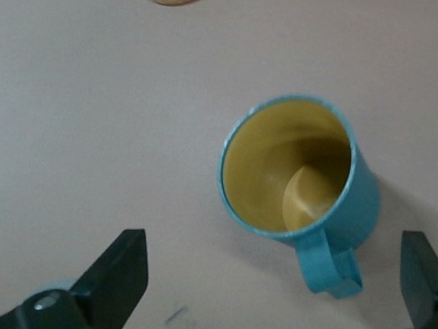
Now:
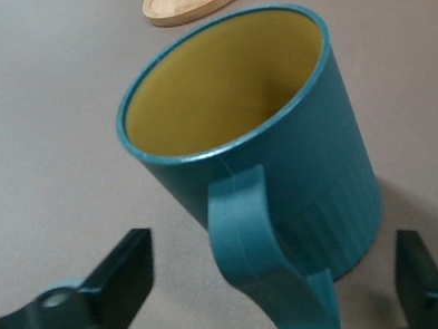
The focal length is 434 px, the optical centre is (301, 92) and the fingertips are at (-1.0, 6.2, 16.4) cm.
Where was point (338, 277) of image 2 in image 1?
[354, 247]
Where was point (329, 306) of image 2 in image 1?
[353, 272]
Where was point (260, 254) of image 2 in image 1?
[332, 283]
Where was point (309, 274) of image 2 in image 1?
[340, 252]
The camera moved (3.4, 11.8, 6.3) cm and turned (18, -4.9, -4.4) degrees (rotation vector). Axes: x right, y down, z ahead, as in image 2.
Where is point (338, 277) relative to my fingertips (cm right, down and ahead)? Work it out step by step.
In image 1: (354, 247)
Lens distortion: small
With the camera's turn undone = (354, 247) rotated by (-18, 4.9, 4.4) degrees = (386, 437)
Disparity in y = 437 − 277 = 160 px
Pixels from centre = 437 − 92 = 345 px
Depth = (focal length × move down − pixels from centre × move ahead) / disparity = (434 × 11.8 − 345 × 6.3) / 160 = (5121.2 − 2173.5) / 160 = 2947.7 / 160 = 18.4 cm
Right of the camera = (x − centre x) × depth / focal length = (338 − 301) × 18.4 / 434 = 1.6 cm
Down from the camera = (y − centre y) × depth / focal length = (277 − 92) × 18.4 / 434 = 7.8 cm
Offset = (right, down, depth) − fingertips = (1.6, 7.8, 18.4) − (-1.0, 6.2, 16.4) = (2.6, 1.6, 2.0) cm
Would closing now pinch that exact spot? no
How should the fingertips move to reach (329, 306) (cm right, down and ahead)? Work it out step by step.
In image 1: (353, 272)
Lens distortion: small
With the camera's turn undone = (353, 272) rotated by (-18, 4.9, 4.4) degrees = (384, 474)
Disparity in y = 474 − 306 = 168 px
Pixels from centre = 474 − 92 = 382 px
Depth = (focal length × move down − pixels from centre × move ahead) / disparity = (434 × 11.8 − 382 × 6.3) / 168 = (5121.2 − 2406.6) / 168 = 2714.6 / 168 = 16.2 cm
Right of the camera = (x − centre x) × depth / focal length = (329 − 301) × 16.2 / 434 = 1.0 cm
Down from the camera = (y − centre y) × depth / focal length = (306 − 92) × 16.2 / 434 = 8.0 cm
Offset = (right, down, depth) − fingertips = (1.0, 8.0, 16.2) − (-1.0, 6.2, 16.4) = (2.0, 1.8, -0.2) cm
Would closing now pinch that exact spot? maybe
